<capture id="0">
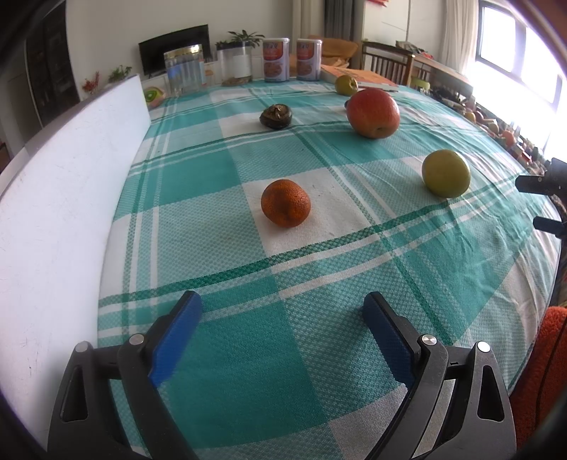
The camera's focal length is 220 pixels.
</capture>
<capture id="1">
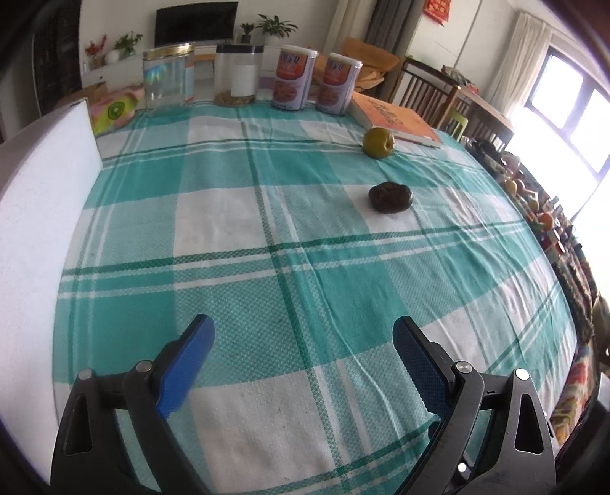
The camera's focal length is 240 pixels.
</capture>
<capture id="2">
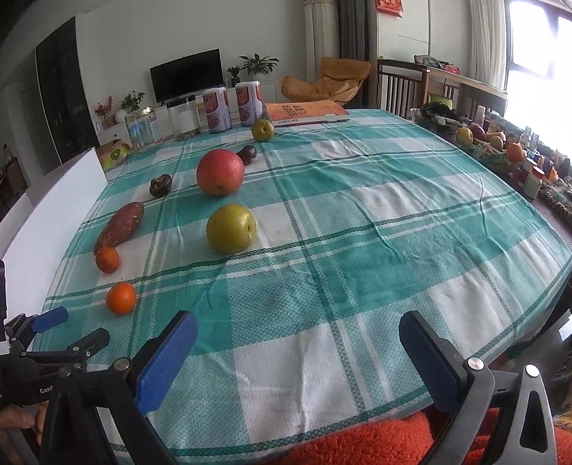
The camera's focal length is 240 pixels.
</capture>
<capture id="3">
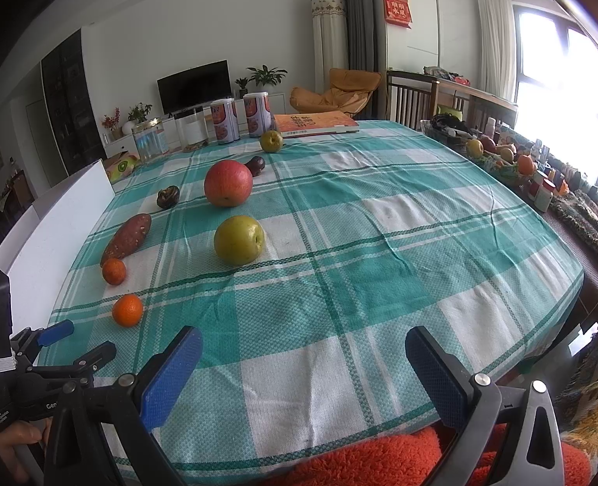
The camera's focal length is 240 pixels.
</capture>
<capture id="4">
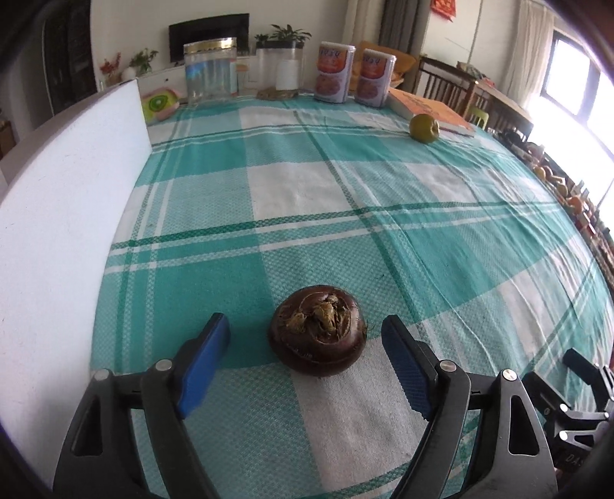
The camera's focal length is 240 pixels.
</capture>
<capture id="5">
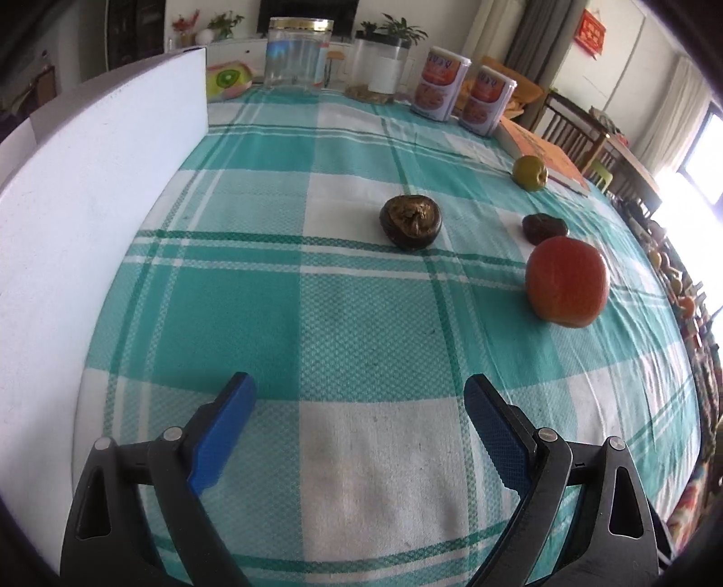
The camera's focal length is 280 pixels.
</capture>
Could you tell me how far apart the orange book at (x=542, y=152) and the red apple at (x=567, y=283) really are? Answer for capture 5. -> 39.4 cm
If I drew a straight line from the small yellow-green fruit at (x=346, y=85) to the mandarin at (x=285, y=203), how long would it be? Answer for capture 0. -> 37.6 cm
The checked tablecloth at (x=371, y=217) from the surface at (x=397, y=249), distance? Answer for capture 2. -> 5.5 cm
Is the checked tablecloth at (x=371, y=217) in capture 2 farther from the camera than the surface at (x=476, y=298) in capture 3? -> Yes
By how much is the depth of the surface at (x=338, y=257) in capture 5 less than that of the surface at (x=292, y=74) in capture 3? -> 221.7 cm
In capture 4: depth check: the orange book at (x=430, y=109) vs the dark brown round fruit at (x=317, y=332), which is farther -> The orange book
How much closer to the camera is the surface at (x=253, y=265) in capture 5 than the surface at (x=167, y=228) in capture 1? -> 2.9 cm
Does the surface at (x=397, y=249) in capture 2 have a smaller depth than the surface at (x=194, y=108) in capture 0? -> Yes
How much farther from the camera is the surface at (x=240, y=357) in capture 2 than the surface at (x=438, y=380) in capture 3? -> 8.8 cm
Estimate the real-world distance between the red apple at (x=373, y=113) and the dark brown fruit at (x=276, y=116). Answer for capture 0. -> 11.4 cm
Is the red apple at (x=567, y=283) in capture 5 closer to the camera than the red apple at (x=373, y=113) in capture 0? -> Yes
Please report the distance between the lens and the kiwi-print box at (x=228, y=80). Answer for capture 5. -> 25.9 cm
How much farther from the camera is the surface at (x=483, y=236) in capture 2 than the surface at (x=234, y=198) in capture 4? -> 3.9 cm
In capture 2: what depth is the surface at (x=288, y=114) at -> 55.3 cm
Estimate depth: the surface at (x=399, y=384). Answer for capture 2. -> 12.8 cm
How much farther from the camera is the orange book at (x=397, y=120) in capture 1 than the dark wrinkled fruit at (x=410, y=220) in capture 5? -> 23.3 cm
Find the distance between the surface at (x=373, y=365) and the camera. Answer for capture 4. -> 11.1 cm
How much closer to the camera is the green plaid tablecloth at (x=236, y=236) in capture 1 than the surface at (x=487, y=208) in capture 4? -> 3.2 cm
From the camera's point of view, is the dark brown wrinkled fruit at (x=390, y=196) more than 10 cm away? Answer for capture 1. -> Yes
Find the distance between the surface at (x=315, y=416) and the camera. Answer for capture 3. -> 12.6 cm
